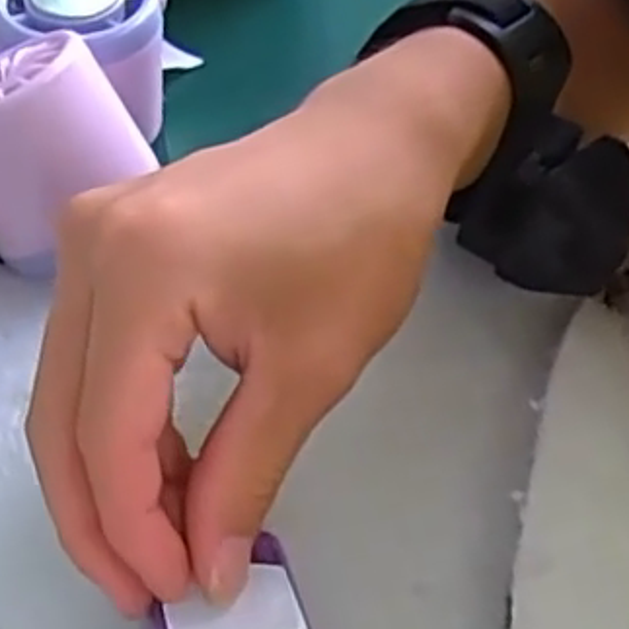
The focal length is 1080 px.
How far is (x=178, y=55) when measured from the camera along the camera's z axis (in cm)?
41.7

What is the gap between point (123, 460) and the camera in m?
0.220

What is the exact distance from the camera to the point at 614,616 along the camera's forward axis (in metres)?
0.252

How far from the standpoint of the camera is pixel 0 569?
0.856 feet

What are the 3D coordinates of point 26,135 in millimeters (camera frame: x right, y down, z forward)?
(-81, -50, 296)

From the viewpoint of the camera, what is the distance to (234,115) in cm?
42.4

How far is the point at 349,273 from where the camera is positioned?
0.232 m

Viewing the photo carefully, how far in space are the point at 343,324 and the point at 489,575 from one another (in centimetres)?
8.4

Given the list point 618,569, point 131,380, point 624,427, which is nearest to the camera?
point 131,380

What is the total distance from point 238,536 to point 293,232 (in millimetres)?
66

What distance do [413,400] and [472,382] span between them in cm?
1.8

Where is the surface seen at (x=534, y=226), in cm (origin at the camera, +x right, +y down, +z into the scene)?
(5.8, -2.4, 30.1)

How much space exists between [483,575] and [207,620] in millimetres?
77

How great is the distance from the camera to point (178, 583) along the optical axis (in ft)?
0.759

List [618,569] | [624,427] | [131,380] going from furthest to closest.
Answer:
1. [624,427]
2. [618,569]
3. [131,380]

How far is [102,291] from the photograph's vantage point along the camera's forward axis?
215 millimetres

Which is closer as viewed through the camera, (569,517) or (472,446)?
(569,517)

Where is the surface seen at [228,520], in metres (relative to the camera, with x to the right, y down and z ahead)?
(-0.019, 0.044, 0.234)

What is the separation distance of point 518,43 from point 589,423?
105mm

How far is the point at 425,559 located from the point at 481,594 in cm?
1.6

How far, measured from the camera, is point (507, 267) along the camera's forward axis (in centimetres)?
30.7

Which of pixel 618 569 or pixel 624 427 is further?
pixel 624 427

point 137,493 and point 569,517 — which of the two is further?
point 569,517
